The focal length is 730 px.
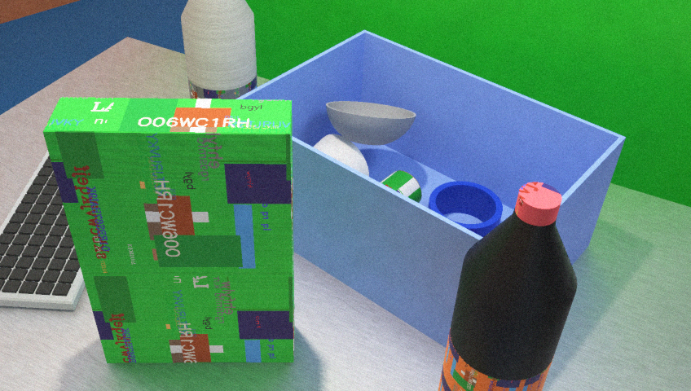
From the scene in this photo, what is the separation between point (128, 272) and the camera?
2.244ft

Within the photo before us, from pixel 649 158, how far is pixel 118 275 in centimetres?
95.6

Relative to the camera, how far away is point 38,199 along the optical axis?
942mm

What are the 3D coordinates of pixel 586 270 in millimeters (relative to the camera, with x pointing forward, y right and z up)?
(903, 298, -92)

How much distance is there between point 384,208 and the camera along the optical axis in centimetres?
75.5

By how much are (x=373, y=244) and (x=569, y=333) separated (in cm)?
24.6

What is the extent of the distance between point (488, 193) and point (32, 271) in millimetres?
559

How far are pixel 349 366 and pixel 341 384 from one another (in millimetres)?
24

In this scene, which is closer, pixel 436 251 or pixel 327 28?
pixel 436 251

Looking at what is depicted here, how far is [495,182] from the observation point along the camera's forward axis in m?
0.981

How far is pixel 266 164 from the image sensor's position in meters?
0.609

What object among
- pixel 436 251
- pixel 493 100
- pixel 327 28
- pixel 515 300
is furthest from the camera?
pixel 327 28

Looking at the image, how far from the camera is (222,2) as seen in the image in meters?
0.848

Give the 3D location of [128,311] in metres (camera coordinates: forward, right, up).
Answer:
(0.719, -0.214, -0.114)

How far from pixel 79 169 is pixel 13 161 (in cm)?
49.1

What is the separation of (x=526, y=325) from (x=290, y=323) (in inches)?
10.88

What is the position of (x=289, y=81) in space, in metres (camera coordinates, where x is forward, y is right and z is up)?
(0.918, -0.070, 0.144)

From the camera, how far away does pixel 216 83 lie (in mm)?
896

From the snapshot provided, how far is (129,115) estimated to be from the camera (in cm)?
60.2

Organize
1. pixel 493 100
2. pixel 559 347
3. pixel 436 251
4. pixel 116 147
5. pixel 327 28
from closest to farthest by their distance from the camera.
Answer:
pixel 116 147 → pixel 436 251 → pixel 559 347 → pixel 493 100 → pixel 327 28

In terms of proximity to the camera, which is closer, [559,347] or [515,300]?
[515,300]

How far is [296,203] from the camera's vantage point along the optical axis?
0.855 m

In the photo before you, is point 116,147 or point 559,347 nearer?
point 116,147
